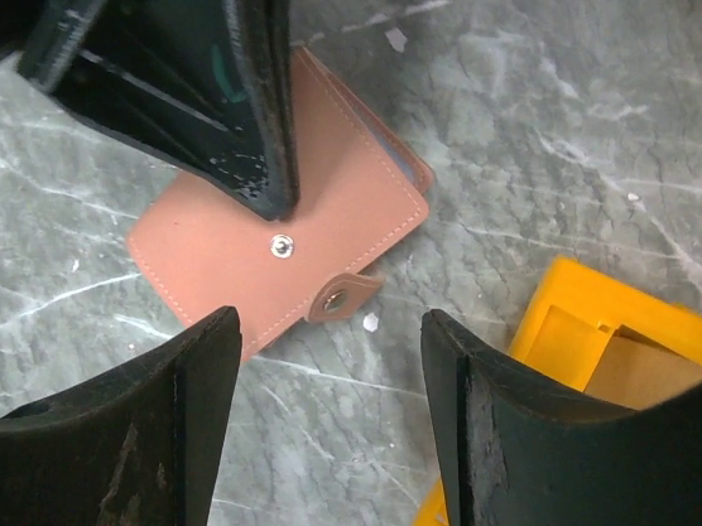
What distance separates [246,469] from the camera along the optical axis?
23.1cm

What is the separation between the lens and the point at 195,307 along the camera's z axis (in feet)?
0.638

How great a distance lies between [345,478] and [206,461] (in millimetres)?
126

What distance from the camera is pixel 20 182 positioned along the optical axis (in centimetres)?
22.9

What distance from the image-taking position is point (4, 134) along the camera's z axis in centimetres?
22.7

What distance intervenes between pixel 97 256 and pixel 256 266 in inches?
3.57

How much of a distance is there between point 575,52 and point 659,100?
34 millimetres

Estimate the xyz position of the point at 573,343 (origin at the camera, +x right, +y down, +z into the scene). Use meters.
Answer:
(0.069, 0.025, 0.154)

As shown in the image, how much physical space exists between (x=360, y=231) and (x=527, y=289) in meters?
0.070

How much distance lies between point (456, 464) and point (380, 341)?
0.355ft

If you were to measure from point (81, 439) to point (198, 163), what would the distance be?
115 millimetres

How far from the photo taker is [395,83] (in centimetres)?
19.0

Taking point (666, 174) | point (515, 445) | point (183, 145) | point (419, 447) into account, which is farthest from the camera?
point (419, 447)

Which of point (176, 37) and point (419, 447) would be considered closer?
point (176, 37)

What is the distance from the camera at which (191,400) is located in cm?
10.2

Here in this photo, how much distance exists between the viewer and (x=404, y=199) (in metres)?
0.176

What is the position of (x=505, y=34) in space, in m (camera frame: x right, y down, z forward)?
(0.057, -0.084, 0.180)

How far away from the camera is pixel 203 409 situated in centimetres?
11.1

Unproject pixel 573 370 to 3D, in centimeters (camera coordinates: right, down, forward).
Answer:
(6.9, 3.3, 15.3)

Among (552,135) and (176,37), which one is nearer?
(176,37)

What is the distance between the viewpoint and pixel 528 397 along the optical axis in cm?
7.7

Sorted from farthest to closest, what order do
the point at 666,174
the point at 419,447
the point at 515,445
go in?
the point at 419,447 → the point at 666,174 → the point at 515,445

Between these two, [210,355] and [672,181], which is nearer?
[210,355]
